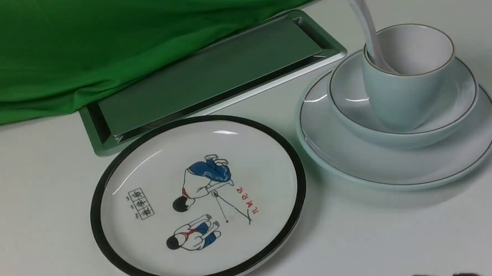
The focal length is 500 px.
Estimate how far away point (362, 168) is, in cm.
44.4
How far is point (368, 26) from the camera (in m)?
0.407
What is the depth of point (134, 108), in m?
0.549
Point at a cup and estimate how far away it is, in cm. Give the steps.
Position in the image: (416, 46)
Opposite edges: (379, 119), (422, 25)
Size in pixels = sqrt((422 - 379)^2 + (119 - 25)^2) = 103 px
Real size ≈ 8.7 cm
Distance = focal length * real size / size in pixels = 500 * 8.7 / 103 = 42.2 cm
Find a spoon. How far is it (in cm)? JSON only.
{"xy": [364, 15], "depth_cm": 40.0}
